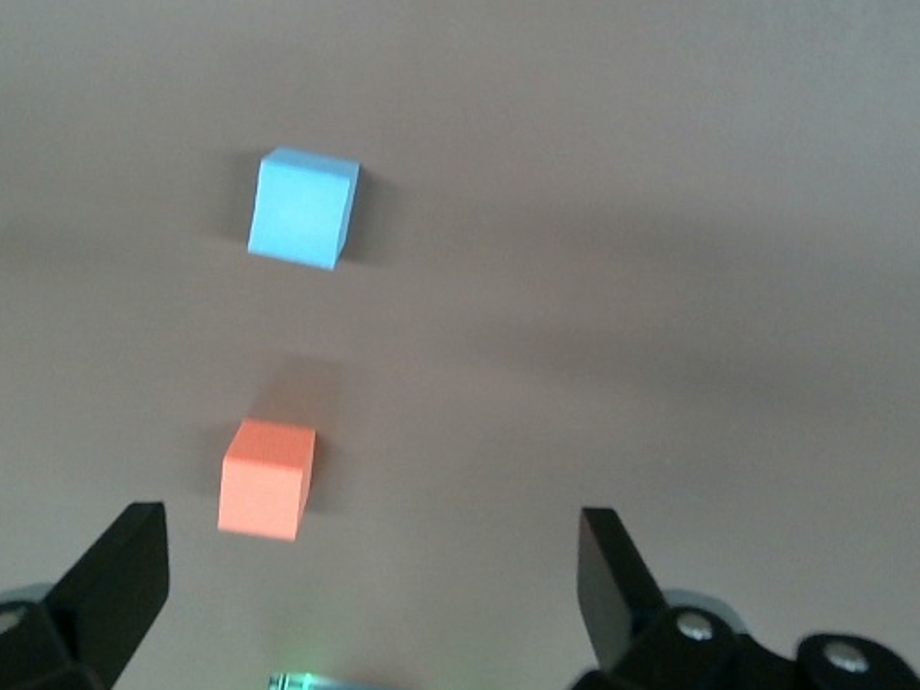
Tell me whether the jaws would still fall short of the blue block seen at (306,191) once pushed 20 cm along their axis. Yes or no? Yes
To point the jaws dead-on at the blue block seen at (306,191), how much should they move horizontally and vertically in the gripper frame? Left: 6.4 cm and up: 7.5 cm
How far is the fingertip position from the orange block seen at (267,464)? Approx. 38.6 cm
